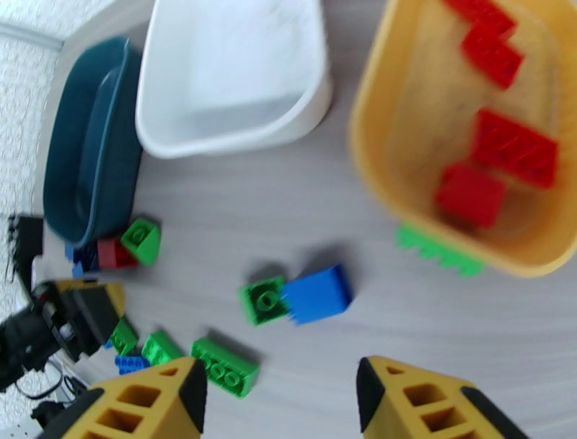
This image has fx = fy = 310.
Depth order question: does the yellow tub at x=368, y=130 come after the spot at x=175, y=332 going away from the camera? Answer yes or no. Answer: No
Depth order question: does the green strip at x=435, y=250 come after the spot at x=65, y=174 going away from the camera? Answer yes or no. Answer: No
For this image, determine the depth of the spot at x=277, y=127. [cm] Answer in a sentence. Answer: The spot at x=277, y=127 has a depth from the camera of 17.3 centimetres.
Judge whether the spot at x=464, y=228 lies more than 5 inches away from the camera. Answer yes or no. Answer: Yes
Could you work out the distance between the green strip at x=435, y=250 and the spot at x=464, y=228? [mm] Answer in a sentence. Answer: Going straight from the green strip at x=435, y=250 to the spot at x=464, y=228 covers 35 millimetres.
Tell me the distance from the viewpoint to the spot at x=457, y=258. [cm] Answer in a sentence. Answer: Along the camera's viewing axis, the spot at x=457, y=258 is 16.4 centimetres out.
